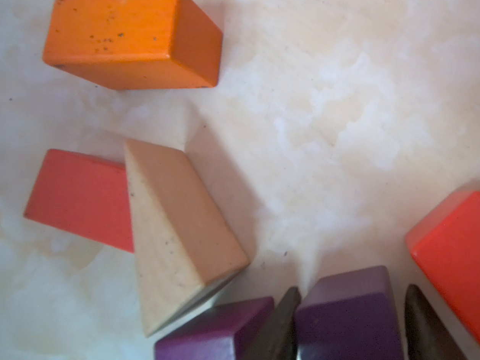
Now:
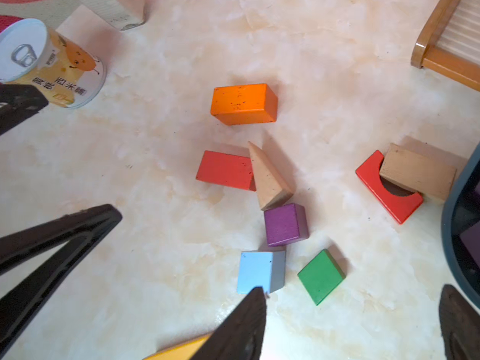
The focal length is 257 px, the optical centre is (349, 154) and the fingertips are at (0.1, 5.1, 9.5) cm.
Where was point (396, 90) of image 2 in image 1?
out of view
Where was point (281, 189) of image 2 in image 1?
[202, 283]
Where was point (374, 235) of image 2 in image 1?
out of view
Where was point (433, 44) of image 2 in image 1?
out of view
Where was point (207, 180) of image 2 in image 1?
[51, 222]
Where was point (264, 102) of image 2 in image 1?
[171, 37]
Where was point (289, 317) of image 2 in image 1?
out of view
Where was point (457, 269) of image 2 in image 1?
out of view
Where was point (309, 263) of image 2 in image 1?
out of view
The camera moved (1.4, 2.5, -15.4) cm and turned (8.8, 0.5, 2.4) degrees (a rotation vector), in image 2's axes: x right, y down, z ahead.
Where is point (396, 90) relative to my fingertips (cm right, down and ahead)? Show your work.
In image 1: out of view, so can't triangulate
Estimated depth ≈ 27.6 cm
Right of the camera ≈ 5.0 cm
Down from the camera ≈ -6.3 cm
From the fingertips = (right, down, depth) - fingertips = (5.0, -6.3, 27.6) - (0.1, 5.1, 9.5) = (4.9, -11.4, 18.1) cm
Between the fingers? no
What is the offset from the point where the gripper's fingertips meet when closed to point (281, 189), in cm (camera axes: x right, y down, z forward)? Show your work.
In image 1: (202, 283)
Lens distortion: small
With the camera's turn undone = (202, 283) rotated by (-8.8, -0.5, -2.4) degrees = (191, 345)
Parallax in y = 345 - 189 = 156 px
Pixels from centre = 345 - 154 = 191 px
Depth = (focal length * move down - pixels from centre * move ahead) / parallax = (257 * 2.5 - 191 * (-15.4)) / 156 = (642.5 - (-2941.4)) / 156 = 3583.9 / 156 = 23.0 cm
Right of the camera ≈ -6.1 cm
Down from the camera ≈ 2.9 cm
From the fingertips = (right, down, depth) - fingertips = (-6.1, 2.9, 23.0) - (0.1, 5.1, 9.5) = (-6.2, -2.2, 13.5) cm
Between the fingers? no
